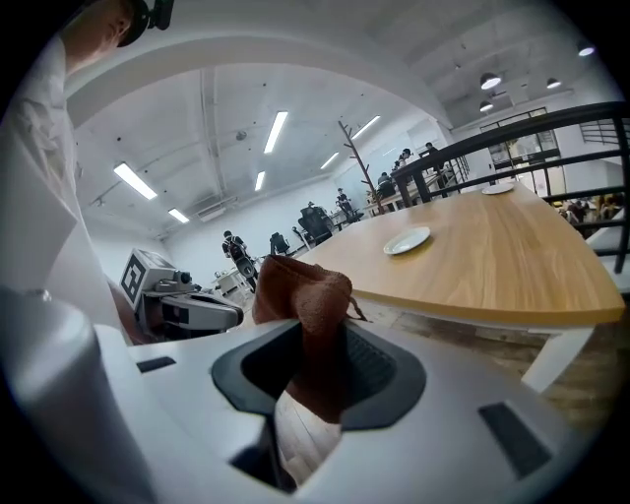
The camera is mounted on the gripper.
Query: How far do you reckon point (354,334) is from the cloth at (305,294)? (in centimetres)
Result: 4
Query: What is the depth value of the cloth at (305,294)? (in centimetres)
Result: 11
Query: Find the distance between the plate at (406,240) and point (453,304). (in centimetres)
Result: 31
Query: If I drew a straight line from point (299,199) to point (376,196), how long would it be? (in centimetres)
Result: 500
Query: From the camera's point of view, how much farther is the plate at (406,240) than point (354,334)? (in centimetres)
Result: 37
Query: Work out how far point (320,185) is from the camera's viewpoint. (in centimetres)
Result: 605
